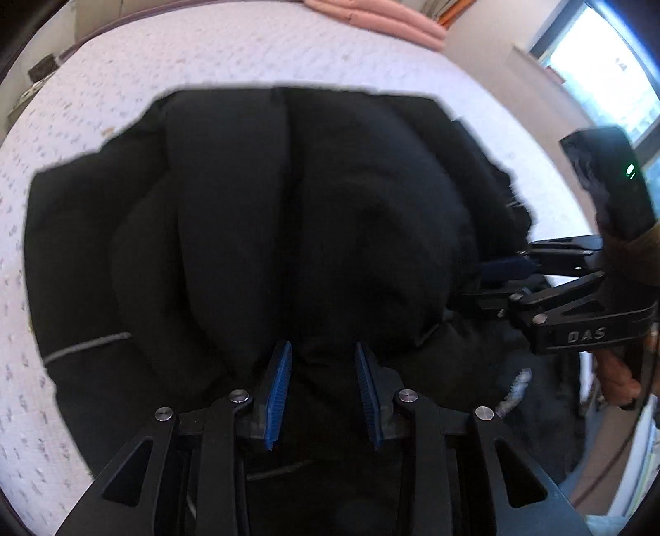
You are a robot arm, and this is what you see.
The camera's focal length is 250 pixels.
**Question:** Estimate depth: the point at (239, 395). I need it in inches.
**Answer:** The depth is 2.7 inches.

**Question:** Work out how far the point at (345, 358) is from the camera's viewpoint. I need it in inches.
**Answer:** 4.5 inches or so.

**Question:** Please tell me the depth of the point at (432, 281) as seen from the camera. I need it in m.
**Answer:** I'd estimate 0.112 meters.

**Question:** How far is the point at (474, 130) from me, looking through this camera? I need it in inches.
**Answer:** Roughly 18.5 inches from the viewpoint.

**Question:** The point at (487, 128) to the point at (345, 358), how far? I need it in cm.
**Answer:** It's about 72.9 centimeters.

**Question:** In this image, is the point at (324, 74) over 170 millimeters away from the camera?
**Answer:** Yes.

